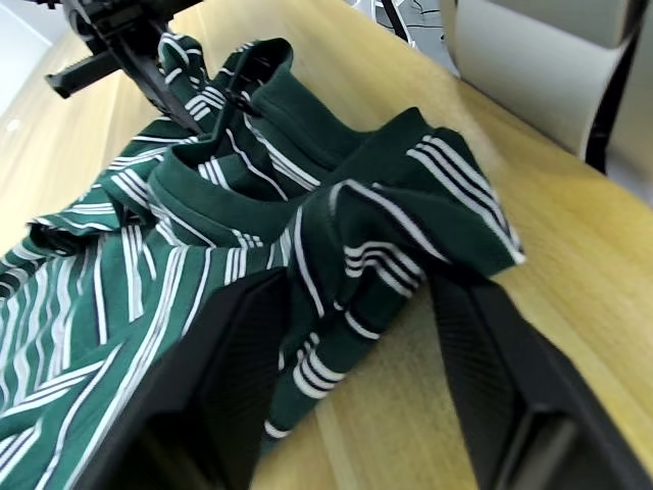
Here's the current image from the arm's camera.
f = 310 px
the spot at pixel <519, 163> depth estimate ... 10.9 centimetres
the spot at pixel <312, 266> depth estimate ... 9.8 centimetres
the spot at pixel <566, 275> depth estimate ... 8.7 centimetres
